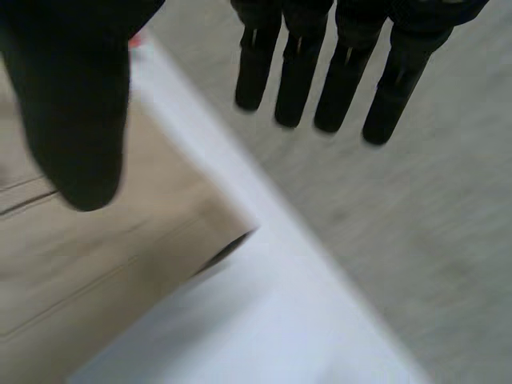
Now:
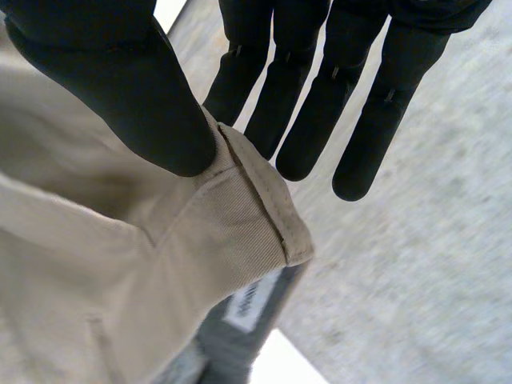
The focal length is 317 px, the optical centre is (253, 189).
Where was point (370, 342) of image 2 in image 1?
[373, 222]
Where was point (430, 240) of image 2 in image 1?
[455, 132]
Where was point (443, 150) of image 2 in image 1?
[499, 34]
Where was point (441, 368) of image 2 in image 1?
[433, 249]
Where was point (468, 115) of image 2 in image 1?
out of view
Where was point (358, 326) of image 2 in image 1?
[363, 208]
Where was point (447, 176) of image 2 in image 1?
[494, 65]
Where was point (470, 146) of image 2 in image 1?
out of view
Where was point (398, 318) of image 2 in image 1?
[404, 203]
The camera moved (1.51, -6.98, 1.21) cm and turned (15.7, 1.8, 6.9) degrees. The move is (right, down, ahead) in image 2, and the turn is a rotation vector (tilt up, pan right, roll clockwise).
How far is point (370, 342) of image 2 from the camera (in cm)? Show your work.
Match in image 1: (373, 222)
Lens distortion: small
With the camera's turn undone = (373, 222) rotated by (-15.7, -1.8, -6.9) degrees = (377, 298)
Shift in y = 298 − 342 = -44 px
Pixels from centre = 298 − 189 = 109 px
Depth = (focal length × move down − pixels from centre × move ahead) / shift = (317 × (-6.98) − 109 × 1.21) / (-44) = (-2212.66 − 131.89) / (-44) = -2344.55 / (-44) = 53.3 cm
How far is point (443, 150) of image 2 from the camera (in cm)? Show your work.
Match in image 1: (499, 34)
Lens distortion: small
With the camera's turn undone = (499, 34) rotated by (-15.7, -1.8, -6.9) degrees = (448, 109)
Shift in y = 109 − 150 = -41 px
Pixels from centre = 109 − 189 = -80 px
Depth = (focal length × move down − pixels from centre × move ahead) / shift = (317 × (-6.98) − (-80) × 1.21) / (-41) = (-2212.66 − (-96.8)) / (-41) = -2115.86 / (-41) = 51.6 cm
